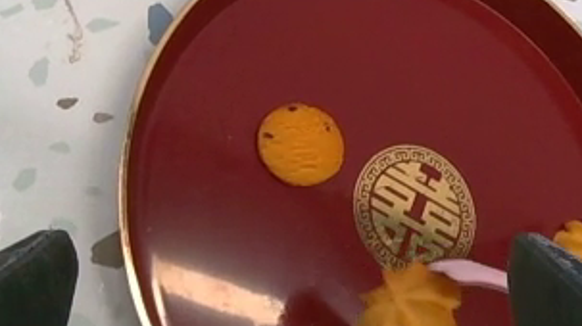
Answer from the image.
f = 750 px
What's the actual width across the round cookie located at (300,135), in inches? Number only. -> 1.6
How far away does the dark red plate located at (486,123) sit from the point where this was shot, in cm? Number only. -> 41.8
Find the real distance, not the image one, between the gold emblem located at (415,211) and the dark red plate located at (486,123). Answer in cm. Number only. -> 7.3
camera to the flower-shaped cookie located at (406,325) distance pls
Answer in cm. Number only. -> 27.5
